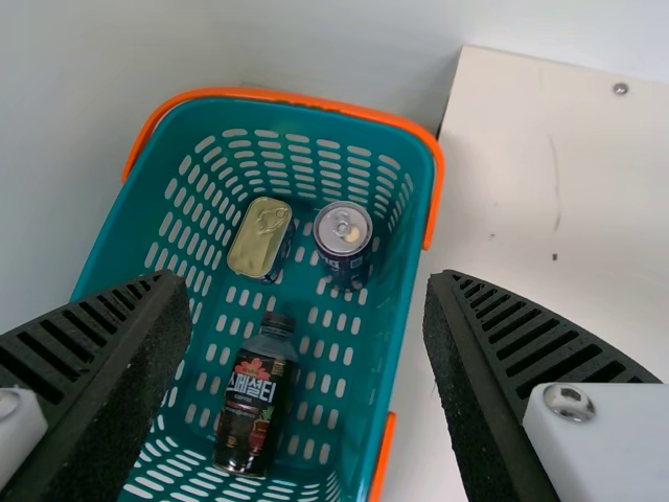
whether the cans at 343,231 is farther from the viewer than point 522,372 yes
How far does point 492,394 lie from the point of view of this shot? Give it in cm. 7.6 cm from the camera.
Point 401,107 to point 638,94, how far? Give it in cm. Straight line: 27.2 cm.
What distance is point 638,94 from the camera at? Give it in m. 0.421 m.
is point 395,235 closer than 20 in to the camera yes
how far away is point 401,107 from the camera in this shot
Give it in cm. It's roughly 57.4 cm from the lens.
